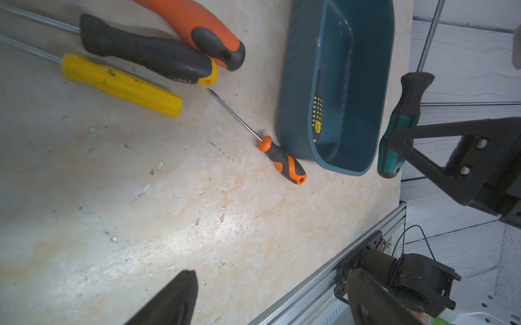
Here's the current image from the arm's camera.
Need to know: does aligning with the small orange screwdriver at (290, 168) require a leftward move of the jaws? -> No
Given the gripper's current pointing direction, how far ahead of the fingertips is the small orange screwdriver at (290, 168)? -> ~0.136 metres
